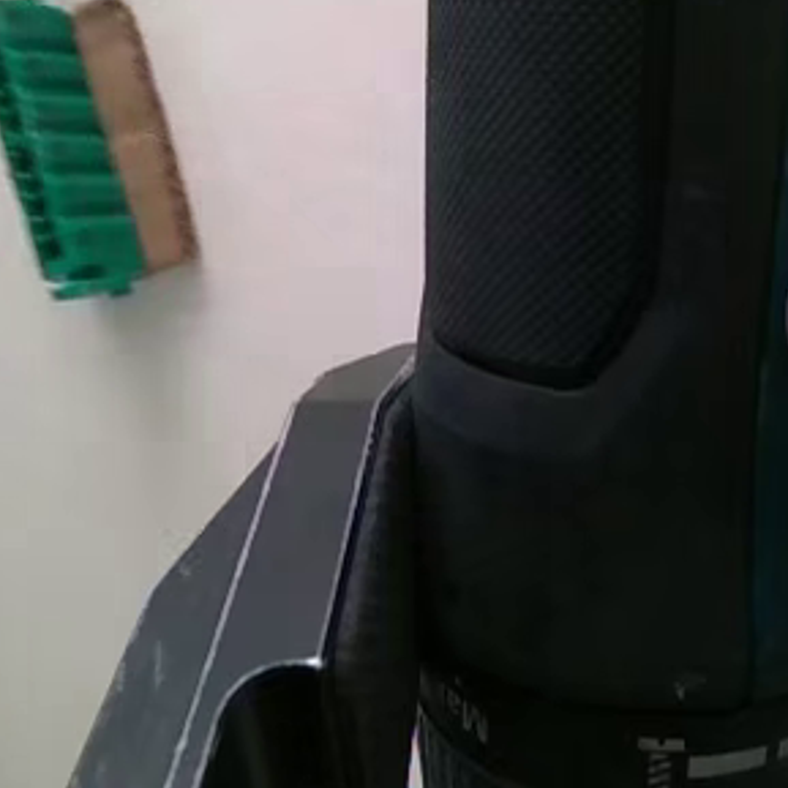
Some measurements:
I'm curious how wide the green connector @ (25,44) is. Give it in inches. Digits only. 0.6
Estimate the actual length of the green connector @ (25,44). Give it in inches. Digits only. 1.8
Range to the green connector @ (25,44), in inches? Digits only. 6.3
